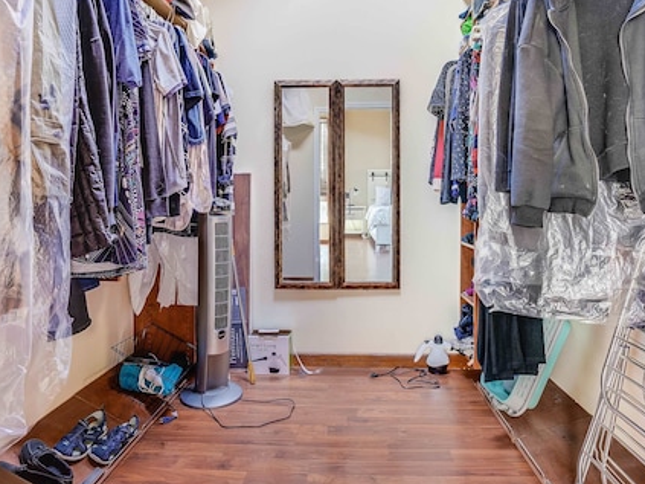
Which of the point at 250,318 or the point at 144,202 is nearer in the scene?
the point at 144,202

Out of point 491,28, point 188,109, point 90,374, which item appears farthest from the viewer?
point 90,374

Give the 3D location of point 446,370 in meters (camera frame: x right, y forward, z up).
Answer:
(0.74, 2.47, -0.76)

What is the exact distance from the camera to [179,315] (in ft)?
8.07

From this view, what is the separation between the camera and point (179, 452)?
5.69 feet

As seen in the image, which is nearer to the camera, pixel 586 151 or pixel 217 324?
pixel 586 151

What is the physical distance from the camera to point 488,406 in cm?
205

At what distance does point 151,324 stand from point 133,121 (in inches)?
62.5

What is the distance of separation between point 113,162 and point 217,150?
1.01 m

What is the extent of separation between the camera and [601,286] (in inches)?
45.5

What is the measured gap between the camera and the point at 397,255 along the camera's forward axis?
254 centimetres

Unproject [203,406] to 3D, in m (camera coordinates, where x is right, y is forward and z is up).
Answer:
(-0.58, 2.08, -0.79)

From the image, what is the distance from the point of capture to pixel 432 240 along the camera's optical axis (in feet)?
8.35

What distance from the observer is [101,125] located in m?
1.06

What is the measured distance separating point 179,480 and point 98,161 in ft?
3.94

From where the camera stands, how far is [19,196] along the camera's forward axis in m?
0.78

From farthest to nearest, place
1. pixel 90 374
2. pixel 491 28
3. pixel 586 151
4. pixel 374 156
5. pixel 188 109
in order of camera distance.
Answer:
pixel 374 156 → pixel 90 374 → pixel 188 109 → pixel 491 28 → pixel 586 151

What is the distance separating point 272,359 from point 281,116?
1473mm

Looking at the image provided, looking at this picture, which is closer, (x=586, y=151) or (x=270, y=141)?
(x=586, y=151)

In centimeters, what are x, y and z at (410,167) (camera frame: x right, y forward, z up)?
(56, 252, 47)

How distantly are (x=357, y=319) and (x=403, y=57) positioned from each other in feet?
5.48

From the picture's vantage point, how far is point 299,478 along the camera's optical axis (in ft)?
5.16

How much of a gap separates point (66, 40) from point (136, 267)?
25.6 inches
